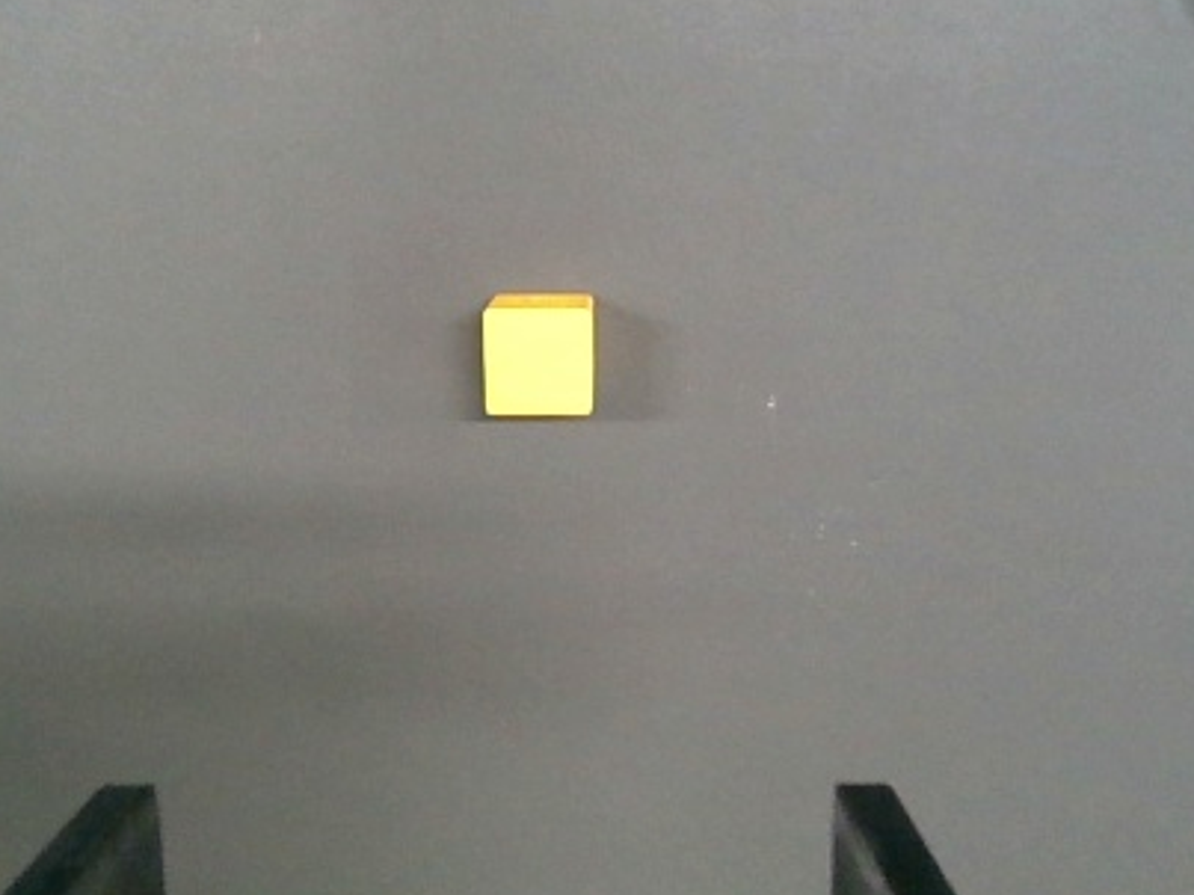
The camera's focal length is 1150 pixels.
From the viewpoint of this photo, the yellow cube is 528 mm away.
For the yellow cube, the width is 50 mm.
